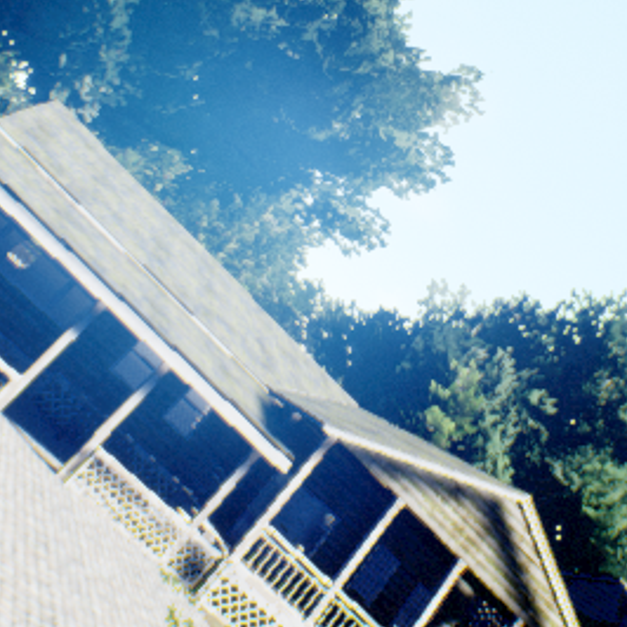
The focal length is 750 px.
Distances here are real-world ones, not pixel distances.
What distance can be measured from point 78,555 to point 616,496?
4039 cm

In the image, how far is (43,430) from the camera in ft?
66.3

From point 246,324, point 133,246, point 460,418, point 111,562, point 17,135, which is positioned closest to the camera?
point 111,562

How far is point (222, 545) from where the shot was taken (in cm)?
1863

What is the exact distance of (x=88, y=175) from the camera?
71.9 feet

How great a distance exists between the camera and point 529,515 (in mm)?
20463

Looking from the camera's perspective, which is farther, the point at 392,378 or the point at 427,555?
the point at 392,378

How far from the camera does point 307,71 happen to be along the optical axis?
166 ft

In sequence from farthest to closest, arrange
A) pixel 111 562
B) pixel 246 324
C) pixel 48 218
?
pixel 246 324
pixel 48 218
pixel 111 562

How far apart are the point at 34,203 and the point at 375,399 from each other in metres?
45.5

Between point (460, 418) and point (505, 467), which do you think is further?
point (505, 467)

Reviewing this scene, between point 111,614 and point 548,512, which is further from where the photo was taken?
point 548,512

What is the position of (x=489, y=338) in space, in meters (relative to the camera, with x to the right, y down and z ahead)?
(14.10, 1.60, 60.41)

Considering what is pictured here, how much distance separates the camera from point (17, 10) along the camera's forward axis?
143ft

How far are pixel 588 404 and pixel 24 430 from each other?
160 feet

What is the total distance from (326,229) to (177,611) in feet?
125

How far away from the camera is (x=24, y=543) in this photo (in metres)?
12.0

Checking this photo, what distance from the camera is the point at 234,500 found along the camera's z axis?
22.3m

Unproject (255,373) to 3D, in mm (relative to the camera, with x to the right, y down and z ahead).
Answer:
(-1522, 1472, 21870)

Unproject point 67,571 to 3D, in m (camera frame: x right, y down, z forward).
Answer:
(-3.59, 3.66, 12.51)

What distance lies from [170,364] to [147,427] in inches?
224

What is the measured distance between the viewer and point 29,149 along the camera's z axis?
19241 mm

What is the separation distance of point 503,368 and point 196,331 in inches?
1455
